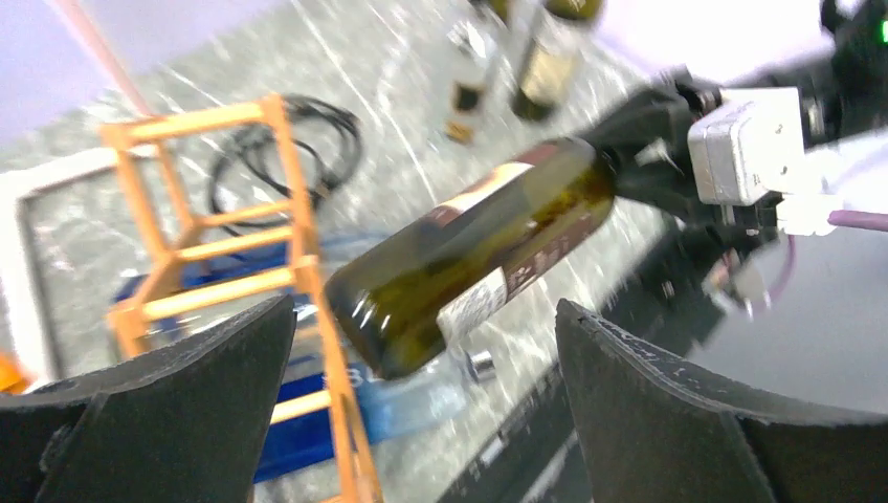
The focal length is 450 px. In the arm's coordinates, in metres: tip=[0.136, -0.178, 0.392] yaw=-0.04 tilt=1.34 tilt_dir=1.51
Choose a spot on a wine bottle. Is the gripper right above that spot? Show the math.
Wine bottle: at (436, 278)
Where the gripper would land: (409, 366)
Offset right in the image: about 0.011 m
Offset up in the image: about 0.043 m
Image right, in the arm's axes = (cos(yaw), sin(yaw)) = (cos(-0.04), sin(-0.04)) = (0.999, -0.040)
Image up, in the arm's axes = (-sin(yaw), cos(yaw)) = (0.040, 0.999)
Move = offset right * image right + offset up * image up = 0.011 * (0.999, -0.040) + 0.043 * (0.040, 0.999) = (0.013, 0.043) m
Goal = tip + move = (0.136, -0.178) + (0.013, 0.043) = (0.149, -0.135) m
Distance to move = sqrt(0.013^2 + 0.043^2) = 0.045 m
Lined up (within 0.02 m)? 0.045 >= 0.02, so no
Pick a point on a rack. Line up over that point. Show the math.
Rack: at (161, 299)
Where the gripper would land: (409, 366)
Offset right in the image: about -0.160 m
Offset up in the image: about 0.050 m
Image right, in the arm's axes = (cos(yaw), sin(yaw)) = (cos(-0.04), sin(-0.04)) = (0.999, -0.040)
Image up, in the arm's axes = (-sin(yaw), cos(yaw)) = (0.040, 0.999)
Move = offset right * image right + offset up * image up = -0.160 * (0.999, -0.040) + 0.050 * (0.040, 0.999) = (-0.158, 0.056) m
Goal = tip + move = (0.136, -0.178) + (-0.158, 0.056) = (-0.022, -0.122) m
Distance to move = sqrt((-0.158)^2 + 0.056^2) = 0.168 m
Lined up already (within 0.02 m)? 0.168 >= 0.02, so no
